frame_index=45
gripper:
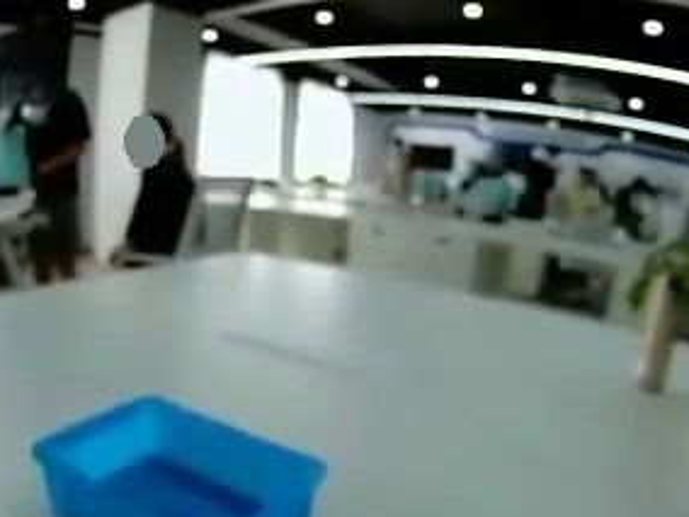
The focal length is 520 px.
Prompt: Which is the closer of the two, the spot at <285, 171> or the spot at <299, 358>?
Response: The spot at <299, 358>

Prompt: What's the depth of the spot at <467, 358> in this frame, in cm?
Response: 71.9 cm

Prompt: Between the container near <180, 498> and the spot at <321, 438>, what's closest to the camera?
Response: The container near <180, 498>

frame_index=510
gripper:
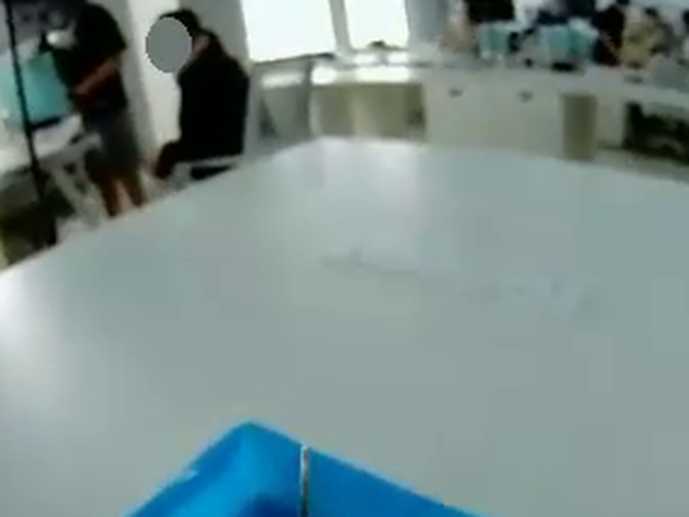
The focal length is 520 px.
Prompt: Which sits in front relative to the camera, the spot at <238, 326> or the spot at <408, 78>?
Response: The spot at <238, 326>

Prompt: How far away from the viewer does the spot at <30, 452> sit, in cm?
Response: 31.7 cm

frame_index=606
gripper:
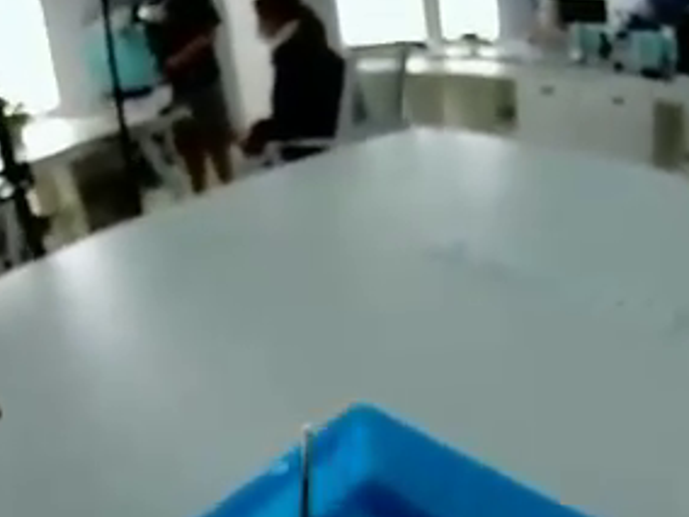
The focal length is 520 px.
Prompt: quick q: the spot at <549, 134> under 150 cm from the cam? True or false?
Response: False

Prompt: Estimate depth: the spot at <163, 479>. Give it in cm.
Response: 29.4 cm

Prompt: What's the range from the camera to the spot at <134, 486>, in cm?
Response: 28.8 cm

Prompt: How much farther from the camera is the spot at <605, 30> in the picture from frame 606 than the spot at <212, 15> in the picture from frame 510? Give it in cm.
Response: 63.3 cm

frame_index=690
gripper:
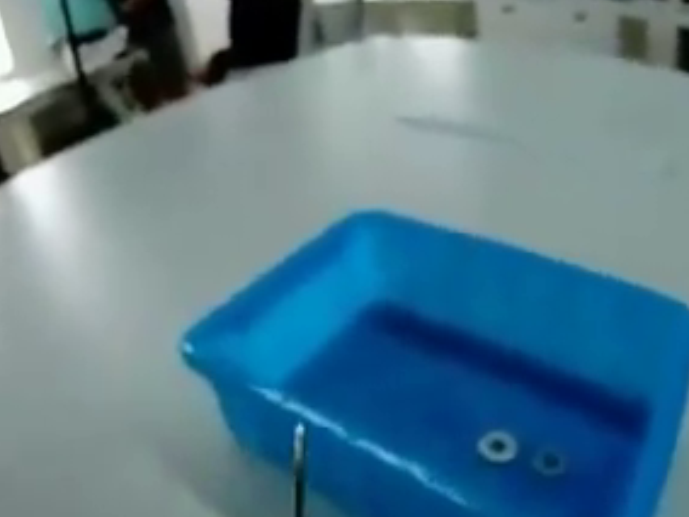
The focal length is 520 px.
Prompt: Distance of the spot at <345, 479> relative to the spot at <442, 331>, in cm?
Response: 10.6 cm

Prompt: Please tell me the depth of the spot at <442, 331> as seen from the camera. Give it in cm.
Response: 24.8 cm

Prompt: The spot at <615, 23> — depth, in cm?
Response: 198.9 cm

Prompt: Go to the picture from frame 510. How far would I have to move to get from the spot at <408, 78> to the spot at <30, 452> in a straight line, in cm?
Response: 276.3 cm

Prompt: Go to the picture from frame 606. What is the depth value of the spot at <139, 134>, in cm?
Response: 204.9 cm

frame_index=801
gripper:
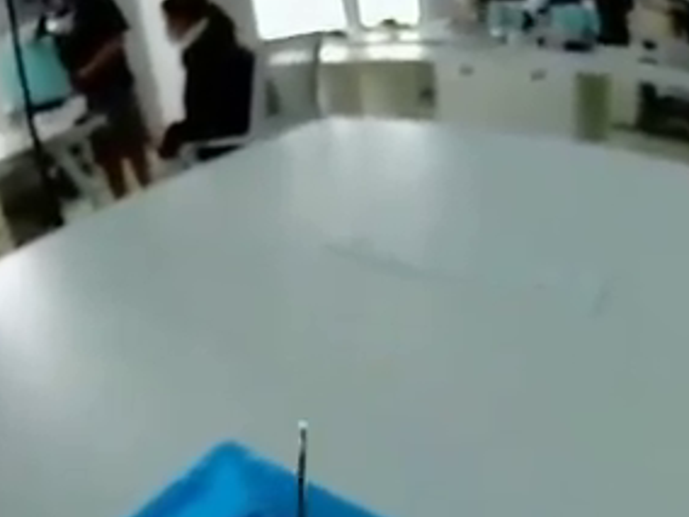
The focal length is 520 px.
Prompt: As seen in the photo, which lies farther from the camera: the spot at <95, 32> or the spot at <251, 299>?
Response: The spot at <95, 32>

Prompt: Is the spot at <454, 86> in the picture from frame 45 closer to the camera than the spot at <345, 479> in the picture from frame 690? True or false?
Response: False

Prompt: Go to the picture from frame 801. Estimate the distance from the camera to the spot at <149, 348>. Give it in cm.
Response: 41.3 cm

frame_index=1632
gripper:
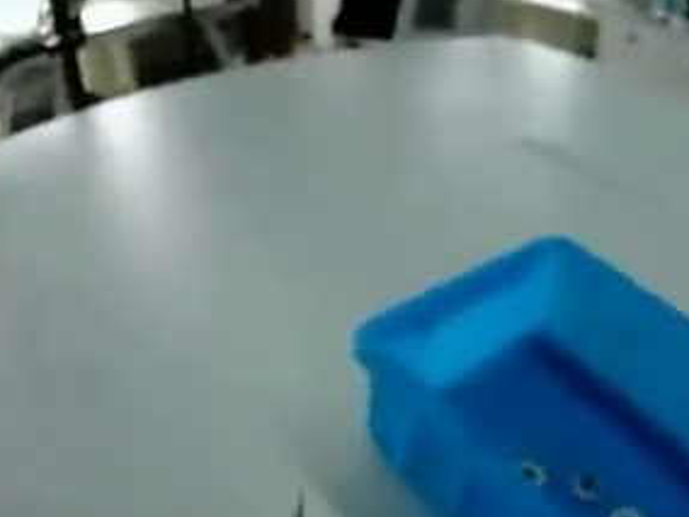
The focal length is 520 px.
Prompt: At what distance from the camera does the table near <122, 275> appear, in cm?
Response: 29.6 cm

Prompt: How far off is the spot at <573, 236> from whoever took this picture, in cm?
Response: 33.6 cm

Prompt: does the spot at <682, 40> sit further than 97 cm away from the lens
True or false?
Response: True

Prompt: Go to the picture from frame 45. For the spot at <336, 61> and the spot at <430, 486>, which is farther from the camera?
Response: The spot at <336, 61>

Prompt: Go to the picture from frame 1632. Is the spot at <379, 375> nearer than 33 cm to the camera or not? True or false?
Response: True

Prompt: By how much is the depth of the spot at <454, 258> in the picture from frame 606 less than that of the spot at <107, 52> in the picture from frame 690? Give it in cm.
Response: 152.2 cm

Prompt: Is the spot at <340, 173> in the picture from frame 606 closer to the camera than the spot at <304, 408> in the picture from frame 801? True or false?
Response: False

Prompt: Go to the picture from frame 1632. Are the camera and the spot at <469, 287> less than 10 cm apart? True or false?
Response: False

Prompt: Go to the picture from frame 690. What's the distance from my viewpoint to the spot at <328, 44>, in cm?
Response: 173.0 cm

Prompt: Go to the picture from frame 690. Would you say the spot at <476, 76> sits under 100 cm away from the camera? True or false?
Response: True

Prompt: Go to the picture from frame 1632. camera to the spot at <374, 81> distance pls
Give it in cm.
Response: 67.0 cm

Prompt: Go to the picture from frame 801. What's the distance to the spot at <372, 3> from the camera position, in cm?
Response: 549.7 cm

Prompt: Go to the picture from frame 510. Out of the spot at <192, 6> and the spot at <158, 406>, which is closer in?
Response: The spot at <158, 406>

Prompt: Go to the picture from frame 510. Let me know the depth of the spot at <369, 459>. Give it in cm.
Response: 30.7 cm

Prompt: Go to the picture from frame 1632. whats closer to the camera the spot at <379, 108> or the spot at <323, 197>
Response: The spot at <323, 197>

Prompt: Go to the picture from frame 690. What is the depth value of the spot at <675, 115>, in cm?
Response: 54.9 cm

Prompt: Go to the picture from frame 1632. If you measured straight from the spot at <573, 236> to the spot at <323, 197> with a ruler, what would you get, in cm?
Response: 18.2 cm

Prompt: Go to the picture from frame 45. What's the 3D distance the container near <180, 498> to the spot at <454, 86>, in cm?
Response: 560.5 cm

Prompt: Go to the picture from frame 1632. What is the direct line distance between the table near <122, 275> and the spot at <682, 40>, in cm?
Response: 265.6 cm

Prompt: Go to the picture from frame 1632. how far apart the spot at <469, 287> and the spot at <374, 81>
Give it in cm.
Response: 53.3 cm

